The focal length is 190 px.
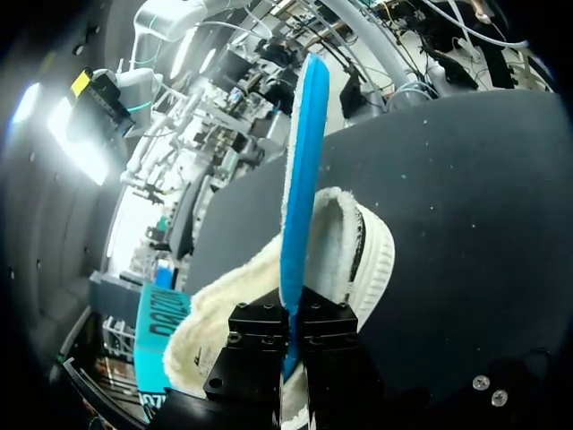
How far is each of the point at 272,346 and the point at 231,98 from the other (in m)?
2.691

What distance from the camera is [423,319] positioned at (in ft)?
0.300

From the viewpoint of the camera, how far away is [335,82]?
181.9cm

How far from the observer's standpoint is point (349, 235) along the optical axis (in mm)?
107

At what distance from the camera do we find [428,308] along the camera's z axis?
9.2 centimetres

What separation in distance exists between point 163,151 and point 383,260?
2372 mm

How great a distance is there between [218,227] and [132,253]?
16.243ft

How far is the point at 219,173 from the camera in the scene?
3.061m

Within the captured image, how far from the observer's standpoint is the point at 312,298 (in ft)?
0.297

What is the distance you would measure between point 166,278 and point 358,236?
1.459 metres

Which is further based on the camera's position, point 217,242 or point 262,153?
point 262,153

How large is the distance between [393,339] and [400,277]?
4.7cm

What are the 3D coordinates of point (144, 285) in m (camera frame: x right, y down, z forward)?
(-0.446, 0.197, 0.420)

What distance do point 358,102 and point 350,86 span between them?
0.128 m

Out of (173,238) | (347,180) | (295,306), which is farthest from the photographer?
(173,238)

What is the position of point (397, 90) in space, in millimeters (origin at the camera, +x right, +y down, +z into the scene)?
(472, -581, 603)

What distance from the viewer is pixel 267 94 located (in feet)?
5.769

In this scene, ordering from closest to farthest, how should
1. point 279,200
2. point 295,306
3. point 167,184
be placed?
1. point 295,306
2. point 279,200
3. point 167,184

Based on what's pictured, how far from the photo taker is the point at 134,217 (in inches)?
136.00

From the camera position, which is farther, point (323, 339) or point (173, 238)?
point (173, 238)

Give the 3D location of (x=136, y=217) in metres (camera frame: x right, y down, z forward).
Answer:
(-3.802, -0.079, 3.483)

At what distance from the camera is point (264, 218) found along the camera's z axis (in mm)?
295
